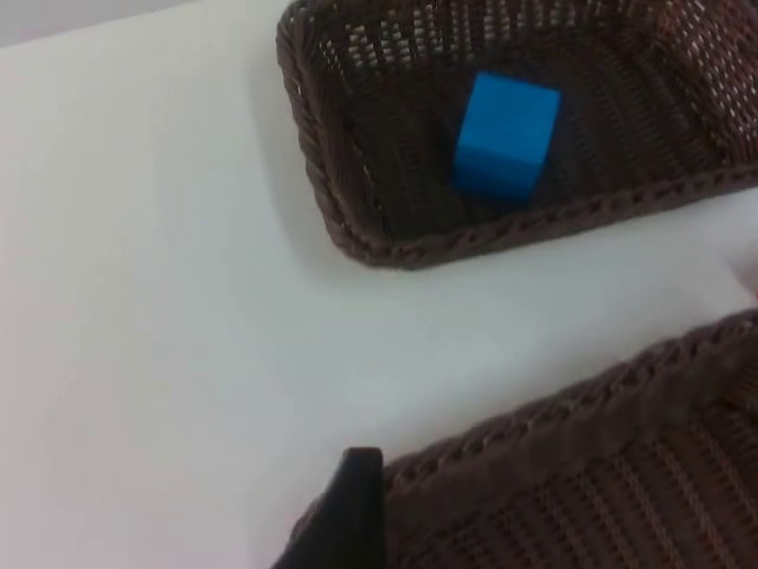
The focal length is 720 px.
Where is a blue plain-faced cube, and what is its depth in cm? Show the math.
Location: (506, 130)
Edges: (490, 194), (519, 80)
Size in the image = √((519 - 490)² + (194 - 80)²) = 118 px
True size ≈ 6.7 cm
Depth = focal length · true size / size in the image = 720 · 6.7 / 118 = 40.9 cm
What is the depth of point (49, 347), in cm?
42.7
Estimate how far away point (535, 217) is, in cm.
38.6
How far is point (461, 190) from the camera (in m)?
0.452
